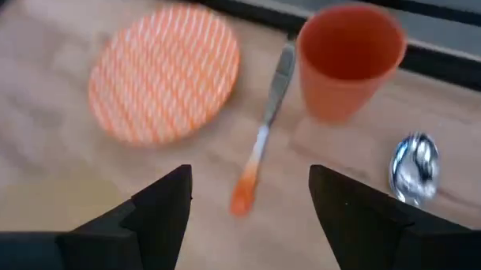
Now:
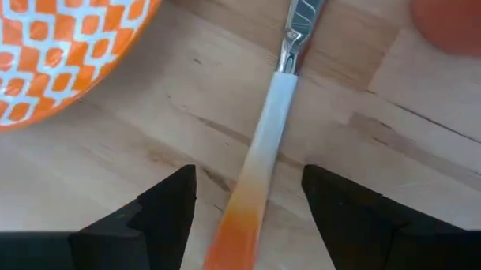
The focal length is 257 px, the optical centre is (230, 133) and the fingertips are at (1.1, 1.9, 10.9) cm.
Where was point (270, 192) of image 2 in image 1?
[258, 170]
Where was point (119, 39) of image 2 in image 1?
[207, 116]
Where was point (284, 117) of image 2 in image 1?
[264, 140]
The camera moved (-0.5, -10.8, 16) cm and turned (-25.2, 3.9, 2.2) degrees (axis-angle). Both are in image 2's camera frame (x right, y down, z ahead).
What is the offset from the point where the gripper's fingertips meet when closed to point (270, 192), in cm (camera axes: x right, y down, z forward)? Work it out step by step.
Match in image 1: (258, 170)
Lens distortion: small
Without the rotation = (258, 170) rotated by (25.2, -3.9, -2.2) degrees = (240, 54)
Disparity in y = 54 - 192 = -138 px
Pixels from centre = 54 - 133 = -79 px
Depth = (focal length · move down - pixels from centre · move ahead) / disparity = (257 · (-10.8) - (-79) · 16) / (-138) = (-2775.6 - (-1264)) / (-138) = -1511.6 / (-138) = 11.0 cm
Right of the camera = (x - centre x) · depth / focal length = (270 - 230) · 11.0 / 257 = 1.7 cm
Down from the camera = (y - centre y) · depth / focal length = (192 - 133) · 11.0 / 257 = 2.5 cm
Offset = (right, down, depth) - fingertips = (1.7, 2.5, 11.0) - (1.1, 1.9, 10.9) = (0.6, 0.6, 0.1) cm
Between the fingers? yes
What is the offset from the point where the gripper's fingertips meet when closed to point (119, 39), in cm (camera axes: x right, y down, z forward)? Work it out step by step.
Match in image 1: (207, 116)
Lens distortion: small
Without the rotation = (207, 116) rotated by (25.2, -3.9, -2.2) degrees = (181, -9)
Disparity in x = 181 - 119 = 62 px
Pixels from centre = 181 - 230 = -49 px
Depth = (focal length · move right - pixels from centre · move ahead) / disparity = (257 · (-0.5) - (-49) · 16) / 62 = (-128.5 - (-784)) / 62 = 655.5 / 62 = 10.6 cm
Right of the camera = (x - centre x) · depth / focal length = (119 - 230) · 10.6 / 257 = -4.6 cm
Down from the camera = (y - centre y) · depth / focal length = (39 - 133) · 10.6 / 257 = -3.9 cm
Offset = (right, down, depth) - fingertips = (-4.6, -3.9, 10.6) - (1.1, 1.9, 10.9) = (-5.7, -5.8, -0.3) cm
Between the fingers? no
